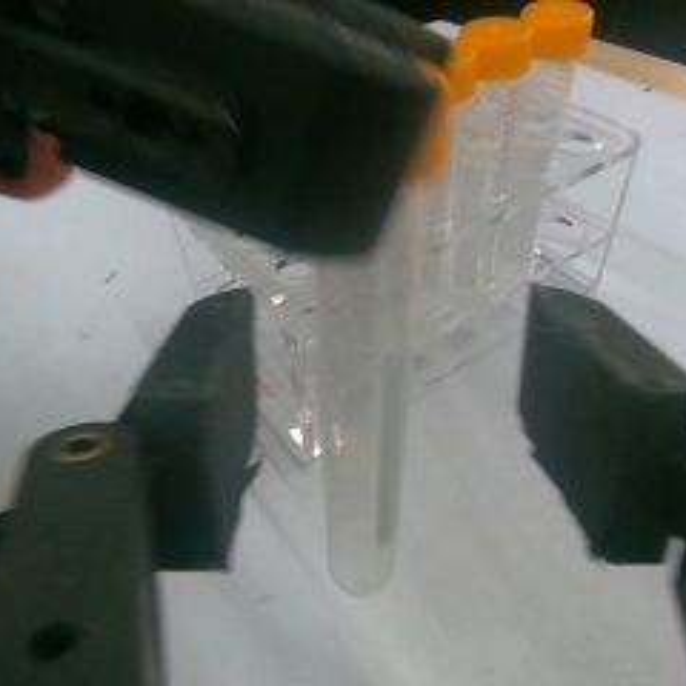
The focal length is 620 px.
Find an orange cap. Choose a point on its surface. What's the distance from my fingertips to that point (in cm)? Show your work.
Where the fingertips would meet: at (394, 379), depth ≈ 11.2 cm
Orange cap: at (567, 30), depth ≈ 17.6 cm
Forward = object depth - fingertip depth = 17.6 - 11.2 = 6.4 cm
Right of the fingertips ≈ 5.4 cm
Down from the fingertips ≈ -9.6 cm
Distance = sqrt(forward^2 + right^2 + down^2) = sqrt(6.4^2 + 5.4^2 + (-9.6)^2) = 12.7 cm
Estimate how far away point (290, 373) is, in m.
0.19
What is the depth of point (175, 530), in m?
0.08
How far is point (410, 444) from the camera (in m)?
0.22
